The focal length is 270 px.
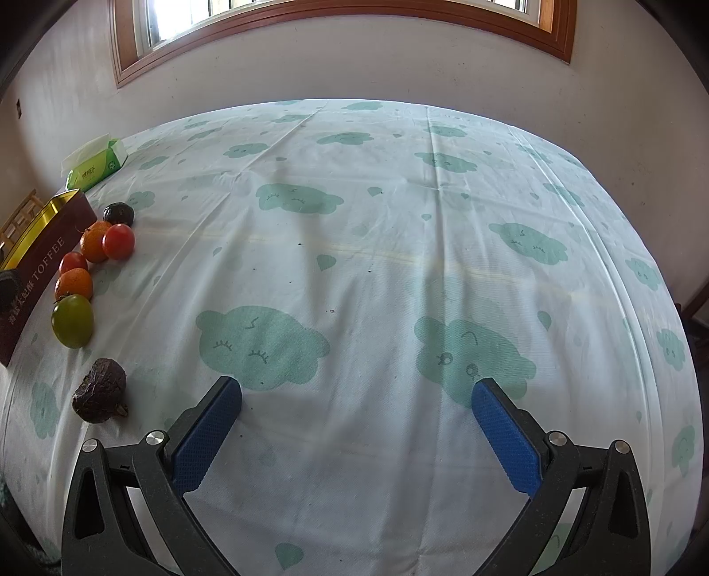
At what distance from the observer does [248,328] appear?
0.131m

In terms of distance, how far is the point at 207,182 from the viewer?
229mm

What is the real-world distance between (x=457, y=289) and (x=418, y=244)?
0.134 ft

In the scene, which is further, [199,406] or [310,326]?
[310,326]

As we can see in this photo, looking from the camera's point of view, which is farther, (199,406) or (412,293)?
(412,293)

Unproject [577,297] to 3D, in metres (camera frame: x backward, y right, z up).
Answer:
(-0.144, 0.155, 0.002)

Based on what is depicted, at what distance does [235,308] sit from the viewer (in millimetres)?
138

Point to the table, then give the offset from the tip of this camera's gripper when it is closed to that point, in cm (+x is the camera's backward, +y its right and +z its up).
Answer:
[399, 222], offset (-5.2, 2.9, 9.0)

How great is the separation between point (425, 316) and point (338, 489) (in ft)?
0.302

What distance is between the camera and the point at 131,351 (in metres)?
0.119

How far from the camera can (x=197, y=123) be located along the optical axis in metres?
0.405

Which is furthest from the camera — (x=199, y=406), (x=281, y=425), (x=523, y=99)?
(x=523, y=99)

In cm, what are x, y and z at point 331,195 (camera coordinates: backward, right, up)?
(-20.2, -1.9, 8.2)

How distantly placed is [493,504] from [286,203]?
0.746 ft

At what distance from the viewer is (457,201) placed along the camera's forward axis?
0.660ft

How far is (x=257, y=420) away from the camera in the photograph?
4.10 inches

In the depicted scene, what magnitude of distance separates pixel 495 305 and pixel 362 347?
0.079m

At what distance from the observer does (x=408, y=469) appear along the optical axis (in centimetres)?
9.3
